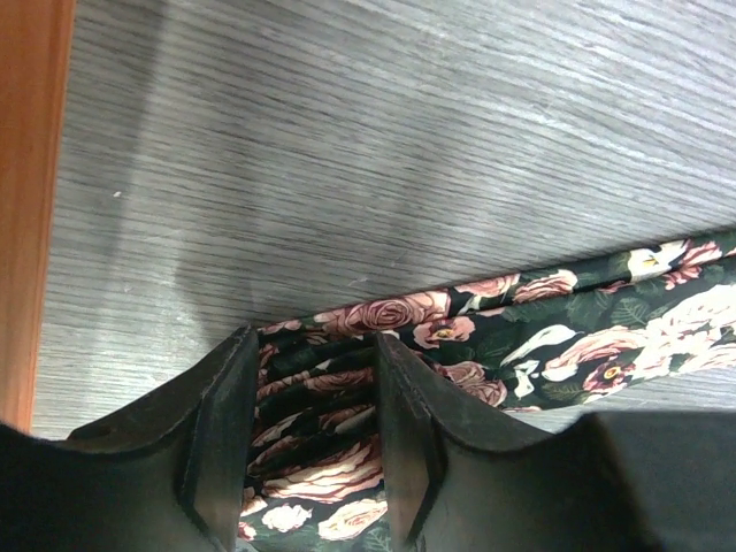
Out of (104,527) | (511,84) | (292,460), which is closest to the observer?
(104,527)

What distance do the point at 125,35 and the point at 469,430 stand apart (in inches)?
3.50

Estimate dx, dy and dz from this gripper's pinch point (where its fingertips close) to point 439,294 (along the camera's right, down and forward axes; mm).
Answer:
(37, -13, 0)

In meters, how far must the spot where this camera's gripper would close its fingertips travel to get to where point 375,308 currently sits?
0.021

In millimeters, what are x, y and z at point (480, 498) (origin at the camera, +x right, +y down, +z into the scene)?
(12, 25, 57)

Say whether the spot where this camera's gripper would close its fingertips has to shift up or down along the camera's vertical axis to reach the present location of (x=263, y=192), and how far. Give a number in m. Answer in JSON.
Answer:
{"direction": "up", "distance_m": 0.038}

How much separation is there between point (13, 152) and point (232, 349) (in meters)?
0.068

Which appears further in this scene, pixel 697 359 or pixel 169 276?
pixel 697 359

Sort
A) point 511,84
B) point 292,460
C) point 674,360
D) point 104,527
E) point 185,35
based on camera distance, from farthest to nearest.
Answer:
1. point 674,360
2. point 292,460
3. point 511,84
4. point 185,35
5. point 104,527

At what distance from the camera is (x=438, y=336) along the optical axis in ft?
0.507

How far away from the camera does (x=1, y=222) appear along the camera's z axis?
0.064 metres

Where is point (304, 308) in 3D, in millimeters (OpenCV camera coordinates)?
(-19, 10, 145)

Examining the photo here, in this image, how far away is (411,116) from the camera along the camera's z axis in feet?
0.359

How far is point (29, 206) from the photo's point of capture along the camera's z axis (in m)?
0.079

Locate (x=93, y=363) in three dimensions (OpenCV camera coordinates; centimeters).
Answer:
(-8.4, 2.7, 14.5)

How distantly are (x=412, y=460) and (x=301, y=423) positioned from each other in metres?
0.062

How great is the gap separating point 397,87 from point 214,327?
8.5 centimetres

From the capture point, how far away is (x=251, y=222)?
120 mm

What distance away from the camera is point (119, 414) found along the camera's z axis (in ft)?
0.258

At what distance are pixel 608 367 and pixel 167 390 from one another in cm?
15.3

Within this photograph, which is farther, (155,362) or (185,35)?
(155,362)

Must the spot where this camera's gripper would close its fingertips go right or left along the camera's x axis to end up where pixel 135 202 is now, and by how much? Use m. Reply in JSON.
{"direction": "left", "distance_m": 0.037}

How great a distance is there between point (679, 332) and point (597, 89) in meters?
0.103

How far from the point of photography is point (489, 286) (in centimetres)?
15.0

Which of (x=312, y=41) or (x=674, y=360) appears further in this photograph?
(x=674, y=360)

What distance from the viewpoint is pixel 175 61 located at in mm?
91

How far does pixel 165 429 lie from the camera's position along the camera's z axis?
0.231ft
